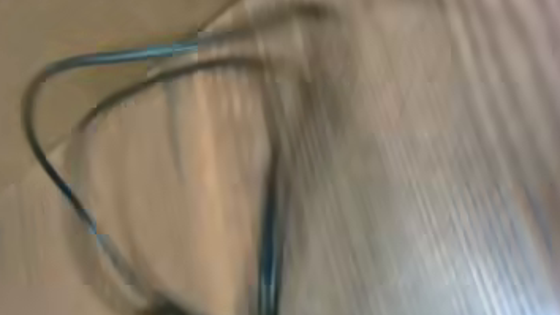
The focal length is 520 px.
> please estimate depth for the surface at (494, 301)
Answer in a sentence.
It's 19.0 cm away.
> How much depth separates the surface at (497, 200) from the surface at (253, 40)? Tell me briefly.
By about 7.8 cm.
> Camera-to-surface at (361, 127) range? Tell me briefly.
22.7 cm or so.
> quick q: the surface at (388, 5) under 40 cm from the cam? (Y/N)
Y
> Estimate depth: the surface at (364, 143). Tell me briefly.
Roughly 22.6 cm.
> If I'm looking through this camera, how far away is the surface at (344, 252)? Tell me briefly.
About 23.0 cm.
